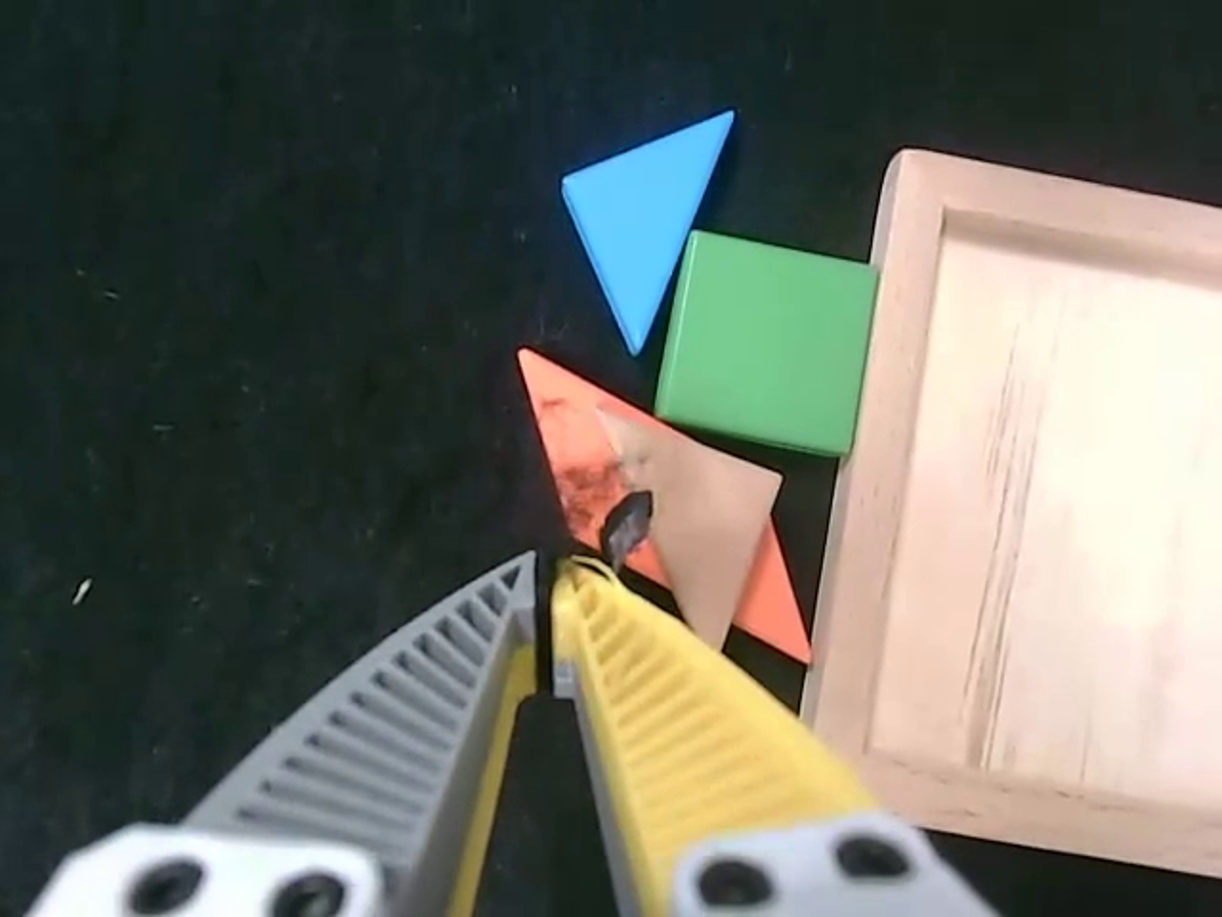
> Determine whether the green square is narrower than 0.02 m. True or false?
False
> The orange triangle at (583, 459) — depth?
0.149 m
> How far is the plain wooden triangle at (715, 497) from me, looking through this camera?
0.144 m
